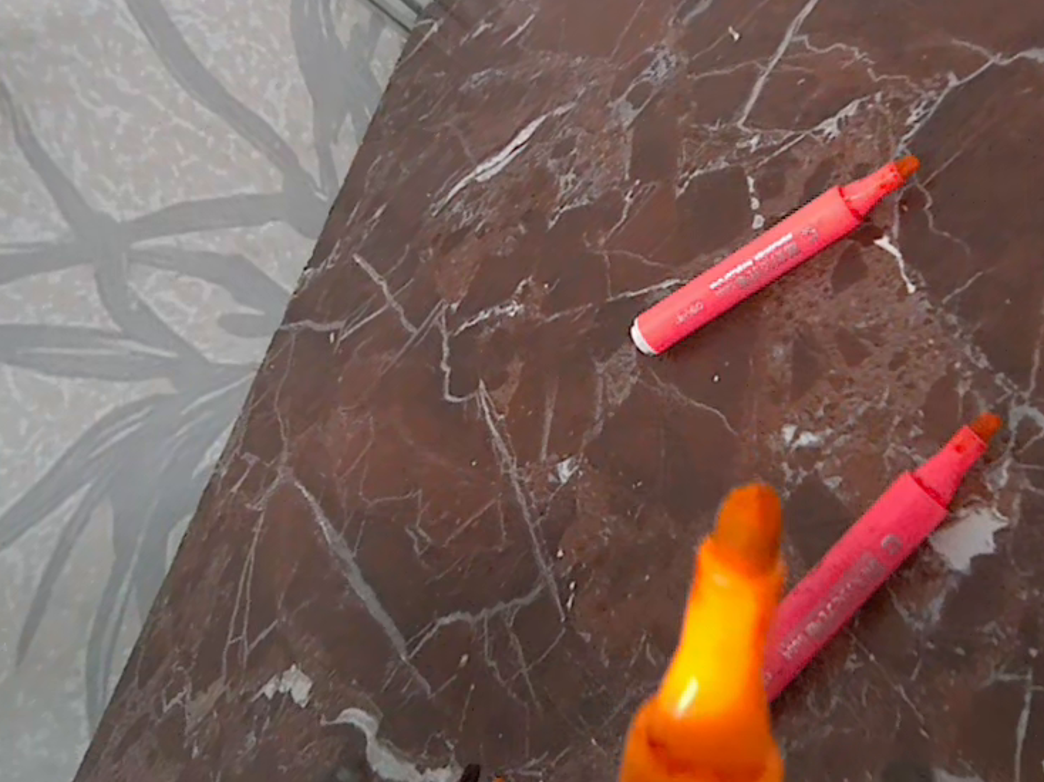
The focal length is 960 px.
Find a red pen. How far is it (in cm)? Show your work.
Location: (838, 208)
Opposite edges: (635, 342), (917, 161)
Apparent size = √((917 - 635)² + (342 - 161)²) = 335 px
True size ≈ 12.1 cm
Depth = focal length · true size / apparent size = 960 · 12.1 / 335 = 34.7 cm
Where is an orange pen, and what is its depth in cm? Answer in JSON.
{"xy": [706, 771], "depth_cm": 8.6}
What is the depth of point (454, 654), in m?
0.382
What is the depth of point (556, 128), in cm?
52.8
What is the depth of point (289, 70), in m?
0.781
